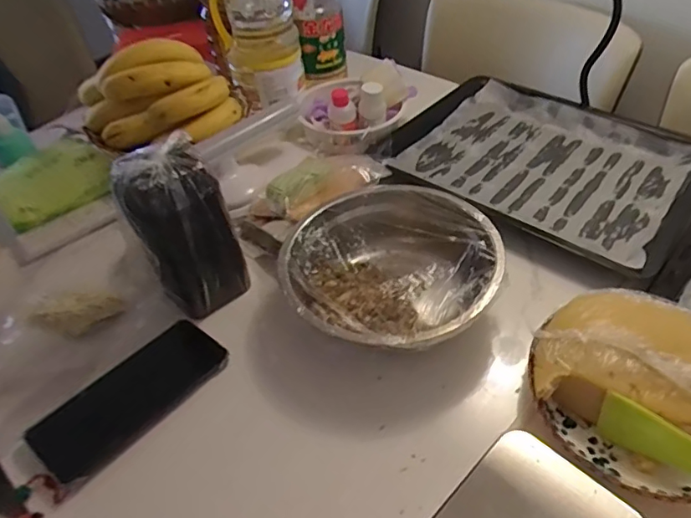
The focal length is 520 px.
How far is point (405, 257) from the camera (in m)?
0.499
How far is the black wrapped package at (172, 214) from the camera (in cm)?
50.9
